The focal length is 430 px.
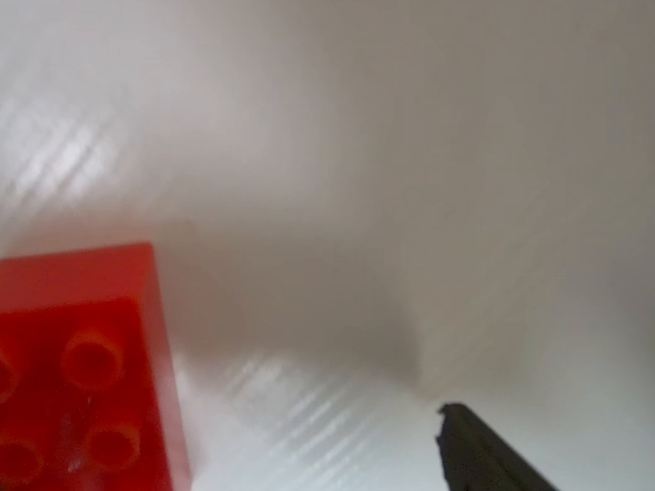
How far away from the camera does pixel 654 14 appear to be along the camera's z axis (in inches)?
3.77

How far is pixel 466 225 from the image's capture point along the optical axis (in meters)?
0.10

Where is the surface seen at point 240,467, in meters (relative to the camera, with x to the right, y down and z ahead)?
(-0.023, 0.051, 0.109)

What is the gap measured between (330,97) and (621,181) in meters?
0.07

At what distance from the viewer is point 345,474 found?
120 mm

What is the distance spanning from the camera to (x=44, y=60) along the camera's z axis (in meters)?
0.06

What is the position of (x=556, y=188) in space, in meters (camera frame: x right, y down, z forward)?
(0.047, -0.012, 0.105)

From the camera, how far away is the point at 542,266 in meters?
0.11

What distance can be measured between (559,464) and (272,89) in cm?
12.5

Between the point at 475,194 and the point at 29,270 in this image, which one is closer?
the point at 29,270

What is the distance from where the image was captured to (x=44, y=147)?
2.62 inches

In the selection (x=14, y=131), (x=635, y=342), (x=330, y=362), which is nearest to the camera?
(x=14, y=131)

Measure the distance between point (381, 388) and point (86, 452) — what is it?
6.9cm

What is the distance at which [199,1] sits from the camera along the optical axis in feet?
0.22

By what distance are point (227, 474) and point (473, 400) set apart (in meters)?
0.06

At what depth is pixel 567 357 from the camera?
0.414 ft

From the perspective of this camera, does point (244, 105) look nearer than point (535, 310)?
Yes

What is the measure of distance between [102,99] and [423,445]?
4.32 inches

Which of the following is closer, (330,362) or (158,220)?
(158,220)

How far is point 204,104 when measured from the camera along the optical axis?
7.3 cm

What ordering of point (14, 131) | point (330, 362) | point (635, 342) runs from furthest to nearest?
1. point (635, 342)
2. point (330, 362)
3. point (14, 131)

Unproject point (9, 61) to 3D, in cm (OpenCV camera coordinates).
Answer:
(-5.3, -2.9, 5.9)
